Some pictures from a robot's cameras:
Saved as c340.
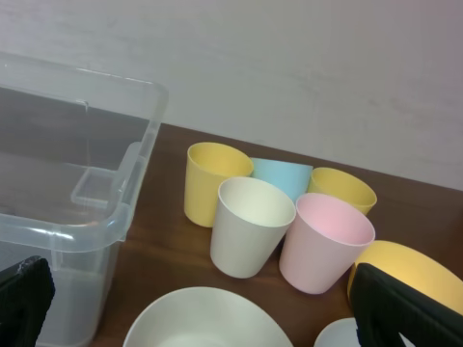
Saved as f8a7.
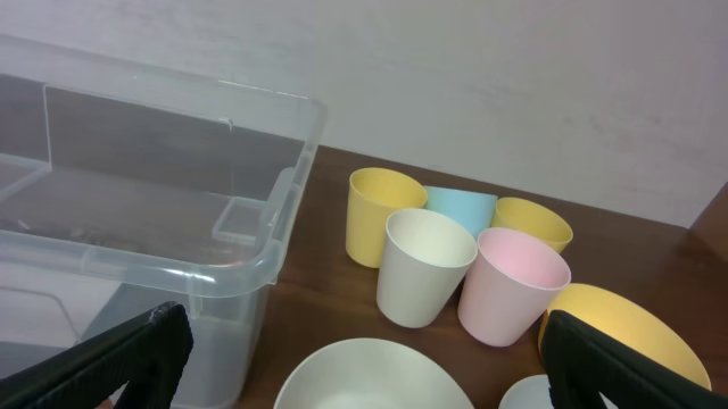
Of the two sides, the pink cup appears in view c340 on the right.
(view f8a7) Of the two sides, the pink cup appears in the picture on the right.
